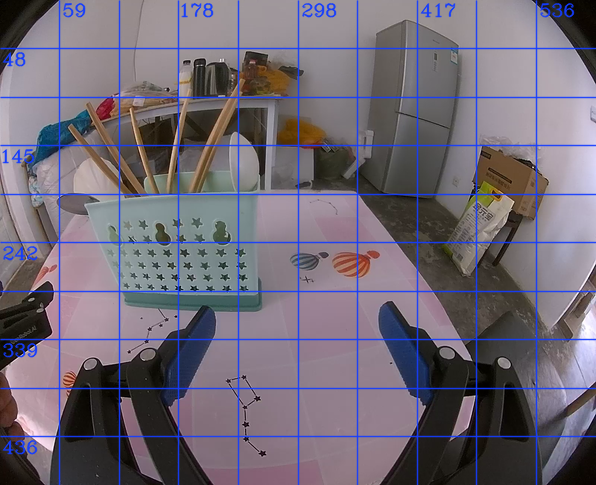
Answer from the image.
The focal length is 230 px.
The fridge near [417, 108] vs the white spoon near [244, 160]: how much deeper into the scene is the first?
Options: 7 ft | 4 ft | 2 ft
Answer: 4 ft
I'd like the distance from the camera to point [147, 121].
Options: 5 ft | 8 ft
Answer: 5 ft
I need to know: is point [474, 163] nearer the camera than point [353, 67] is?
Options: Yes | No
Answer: Yes
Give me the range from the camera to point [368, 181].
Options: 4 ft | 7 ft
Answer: 7 ft
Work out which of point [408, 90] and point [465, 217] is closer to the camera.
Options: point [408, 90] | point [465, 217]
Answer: point [465, 217]
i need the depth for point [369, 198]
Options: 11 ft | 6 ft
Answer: 6 ft
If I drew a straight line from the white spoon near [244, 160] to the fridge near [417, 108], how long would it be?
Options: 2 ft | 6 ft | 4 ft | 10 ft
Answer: 6 ft
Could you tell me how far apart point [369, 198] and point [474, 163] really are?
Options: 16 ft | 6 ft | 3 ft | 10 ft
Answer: 3 ft
